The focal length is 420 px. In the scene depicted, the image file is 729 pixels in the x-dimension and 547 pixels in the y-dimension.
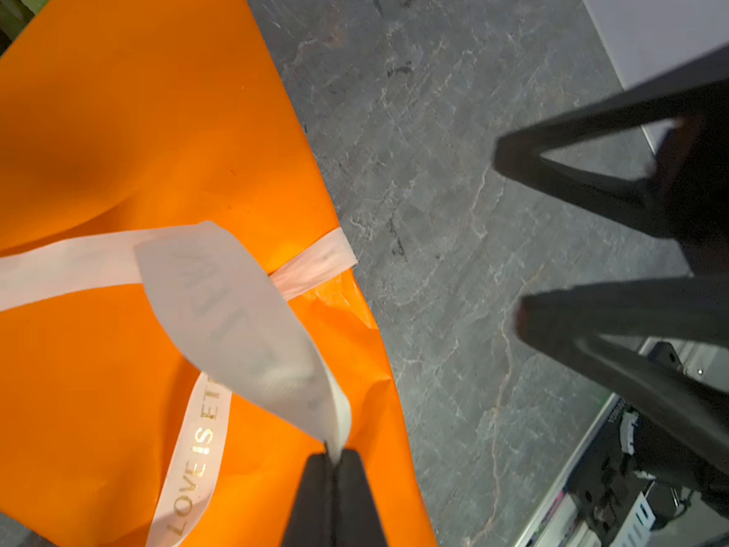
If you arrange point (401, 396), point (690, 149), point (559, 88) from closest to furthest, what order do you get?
point (690, 149) → point (401, 396) → point (559, 88)

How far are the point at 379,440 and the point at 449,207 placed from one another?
18.5 cm

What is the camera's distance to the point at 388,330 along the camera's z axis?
1.089ft

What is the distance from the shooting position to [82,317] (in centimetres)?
20.7

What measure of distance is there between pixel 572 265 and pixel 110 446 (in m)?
0.411

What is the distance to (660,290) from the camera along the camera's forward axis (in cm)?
9.9

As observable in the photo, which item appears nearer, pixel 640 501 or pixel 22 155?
pixel 22 155

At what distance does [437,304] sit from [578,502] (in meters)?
0.224

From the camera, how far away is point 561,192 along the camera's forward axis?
16.4cm

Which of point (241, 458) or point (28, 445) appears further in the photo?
point (241, 458)

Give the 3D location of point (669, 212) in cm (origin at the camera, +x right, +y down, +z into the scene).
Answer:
(11.2, -2.2, 16.7)

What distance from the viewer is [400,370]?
1.103ft

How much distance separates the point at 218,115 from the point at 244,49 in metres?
0.043

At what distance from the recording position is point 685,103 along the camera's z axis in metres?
0.137

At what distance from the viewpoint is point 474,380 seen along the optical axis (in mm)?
370

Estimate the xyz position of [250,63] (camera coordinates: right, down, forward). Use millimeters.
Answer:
(-71, -121, 245)

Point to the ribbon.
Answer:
(237,324)

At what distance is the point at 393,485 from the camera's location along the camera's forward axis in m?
0.279
